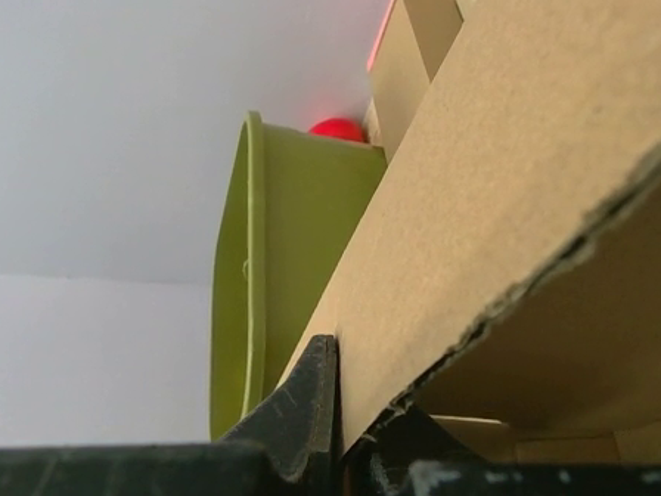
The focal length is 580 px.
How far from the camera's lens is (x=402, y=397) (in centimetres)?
8.0

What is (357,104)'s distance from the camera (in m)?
0.734

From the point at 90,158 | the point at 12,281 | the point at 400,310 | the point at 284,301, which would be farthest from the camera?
the point at 12,281

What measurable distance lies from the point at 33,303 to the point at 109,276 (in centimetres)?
12.0

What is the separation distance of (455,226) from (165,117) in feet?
2.265

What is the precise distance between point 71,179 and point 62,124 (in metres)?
0.093

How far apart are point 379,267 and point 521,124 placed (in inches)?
1.96

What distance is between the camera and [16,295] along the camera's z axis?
914 mm

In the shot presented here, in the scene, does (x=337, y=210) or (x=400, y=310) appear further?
(x=337, y=210)

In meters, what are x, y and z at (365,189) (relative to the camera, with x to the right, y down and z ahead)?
(0.029, -0.047, 0.480)

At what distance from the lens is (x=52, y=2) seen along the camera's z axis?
1.927 feet

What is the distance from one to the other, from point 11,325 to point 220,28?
56.6cm

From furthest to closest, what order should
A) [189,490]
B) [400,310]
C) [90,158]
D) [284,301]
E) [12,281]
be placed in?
[12,281]
[90,158]
[284,301]
[400,310]
[189,490]

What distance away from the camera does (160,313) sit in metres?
0.962

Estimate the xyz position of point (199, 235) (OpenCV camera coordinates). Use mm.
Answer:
(-200, -18, 904)

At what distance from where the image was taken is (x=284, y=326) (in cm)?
40.6

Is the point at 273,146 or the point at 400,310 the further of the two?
the point at 273,146

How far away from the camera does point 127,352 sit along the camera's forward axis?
0.908m

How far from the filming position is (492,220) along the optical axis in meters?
0.068

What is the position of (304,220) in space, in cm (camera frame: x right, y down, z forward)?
(-1.9, -2.0, 44.7)

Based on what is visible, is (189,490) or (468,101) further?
(468,101)

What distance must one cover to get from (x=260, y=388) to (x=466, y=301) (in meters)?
0.352

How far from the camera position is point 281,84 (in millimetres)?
697
